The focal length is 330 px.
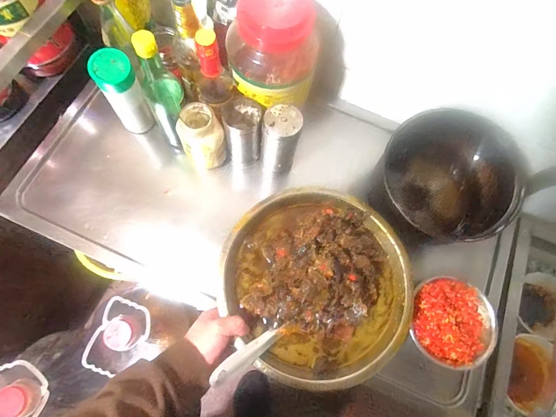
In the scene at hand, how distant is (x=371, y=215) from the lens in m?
0.557

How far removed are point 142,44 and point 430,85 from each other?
80.5 cm

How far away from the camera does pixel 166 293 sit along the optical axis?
1107 mm

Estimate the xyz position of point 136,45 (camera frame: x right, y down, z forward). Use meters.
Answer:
(-0.187, -0.215, 0.437)

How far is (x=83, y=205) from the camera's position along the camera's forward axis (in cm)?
69.7

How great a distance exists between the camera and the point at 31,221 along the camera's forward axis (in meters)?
0.632

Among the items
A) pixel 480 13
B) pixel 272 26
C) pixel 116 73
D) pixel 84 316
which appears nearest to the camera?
pixel 272 26

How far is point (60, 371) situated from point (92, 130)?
0.638 metres

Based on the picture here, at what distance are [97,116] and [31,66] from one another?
0.456 ft

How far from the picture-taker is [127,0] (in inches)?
22.25

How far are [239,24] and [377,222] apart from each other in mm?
371

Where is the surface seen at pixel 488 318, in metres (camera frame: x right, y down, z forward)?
(0.359, 0.188, 0.566)

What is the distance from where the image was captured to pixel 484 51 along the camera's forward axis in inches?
33.06

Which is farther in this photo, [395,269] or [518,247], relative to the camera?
[518,247]

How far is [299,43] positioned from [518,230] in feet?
1.907

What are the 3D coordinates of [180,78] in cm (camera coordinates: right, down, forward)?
(-17.5, -23.3, 59.5)

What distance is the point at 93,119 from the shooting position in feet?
2.298

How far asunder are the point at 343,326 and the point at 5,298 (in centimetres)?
79.4

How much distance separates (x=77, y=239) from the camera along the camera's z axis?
76.7 cm

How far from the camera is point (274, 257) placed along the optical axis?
53.4cm

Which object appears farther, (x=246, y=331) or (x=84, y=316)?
(x=84, y=316)

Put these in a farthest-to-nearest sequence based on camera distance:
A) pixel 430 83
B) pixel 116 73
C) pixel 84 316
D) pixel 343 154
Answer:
pixel 84 316 > pixel 430 83 > pixel 343 154 > pixel 116 73

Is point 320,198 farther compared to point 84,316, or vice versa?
point 84,316
